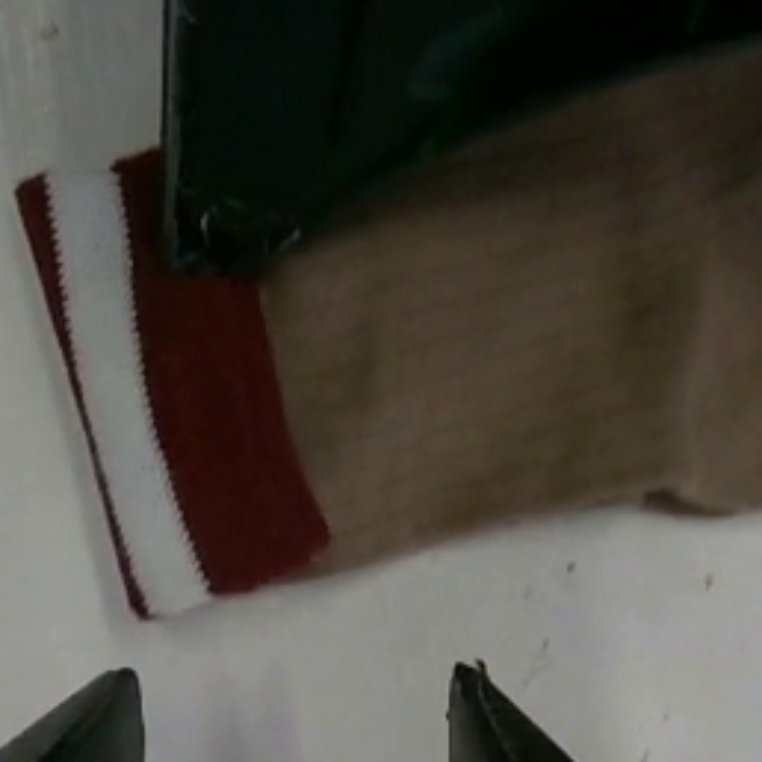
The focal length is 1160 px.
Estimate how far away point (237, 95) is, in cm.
15.4
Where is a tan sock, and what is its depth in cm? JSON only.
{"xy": [671, 287], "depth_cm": 22.1}
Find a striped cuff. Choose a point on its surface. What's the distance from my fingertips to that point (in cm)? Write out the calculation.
Where the fingertips would meet: pixel (289, 700), depth ≈ 14.9 cm
Striped cuff: pixel (211, 509), depth ≈ 20.4 cm
Forward = object depth - fingertip depth = 20.4 - 14.9 = 5.5 cm
Right of the fingertips ≈ -1.6 cm
Down from the fingertips ≈ -2.7 cm
Straight-line distance = √(forward² + right² + down²) = √(5.5² + (-1.6)² + (-2.7)²) = 6.3 cm
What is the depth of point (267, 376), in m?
0.204
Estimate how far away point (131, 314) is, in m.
0.195
